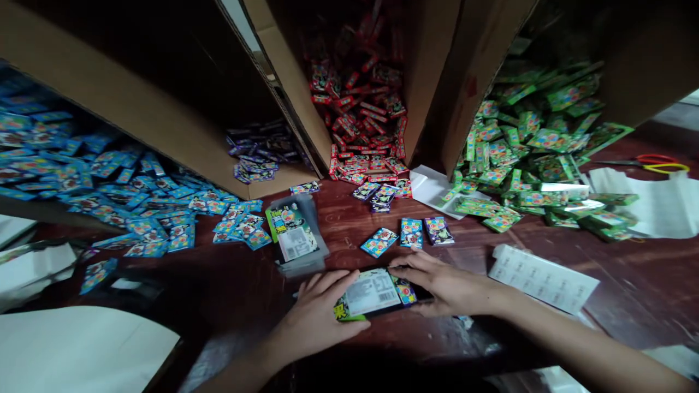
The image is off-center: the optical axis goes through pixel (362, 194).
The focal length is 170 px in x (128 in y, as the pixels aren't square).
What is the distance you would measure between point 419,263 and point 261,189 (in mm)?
525

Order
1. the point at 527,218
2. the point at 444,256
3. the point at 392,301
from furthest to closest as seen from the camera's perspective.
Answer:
the point at 527,218 > the point at 444,256 > the point at 392,301

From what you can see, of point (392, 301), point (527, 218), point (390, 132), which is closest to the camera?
point (392, 301)

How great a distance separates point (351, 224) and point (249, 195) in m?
0.35

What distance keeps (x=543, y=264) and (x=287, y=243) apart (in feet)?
1.66

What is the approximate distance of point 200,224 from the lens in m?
0.48

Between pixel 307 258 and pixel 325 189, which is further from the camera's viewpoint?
pixel 325 189

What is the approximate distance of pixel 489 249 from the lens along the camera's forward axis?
14.95 inches

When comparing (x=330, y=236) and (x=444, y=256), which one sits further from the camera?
(x=330, y=236)

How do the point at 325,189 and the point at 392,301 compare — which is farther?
the point at 325,189

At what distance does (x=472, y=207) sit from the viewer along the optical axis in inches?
16.27

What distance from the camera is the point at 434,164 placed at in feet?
2.06

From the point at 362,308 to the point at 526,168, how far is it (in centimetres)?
58.1

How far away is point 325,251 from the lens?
1.241ft

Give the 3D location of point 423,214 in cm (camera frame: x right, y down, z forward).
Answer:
(15.5, 6.7, 44.0)

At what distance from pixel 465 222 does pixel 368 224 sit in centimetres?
23.5

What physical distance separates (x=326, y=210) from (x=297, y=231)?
105mm

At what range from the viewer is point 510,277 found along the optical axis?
0.33m

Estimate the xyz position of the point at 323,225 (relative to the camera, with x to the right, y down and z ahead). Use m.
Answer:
(-0.099, 0.103, 0.444)

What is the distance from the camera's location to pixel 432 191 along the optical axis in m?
0.48

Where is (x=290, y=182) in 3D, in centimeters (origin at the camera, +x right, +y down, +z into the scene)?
(-23.6, -5.5, 57.3)

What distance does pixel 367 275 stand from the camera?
31.7 centimetres

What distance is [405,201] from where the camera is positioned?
470 millimetres
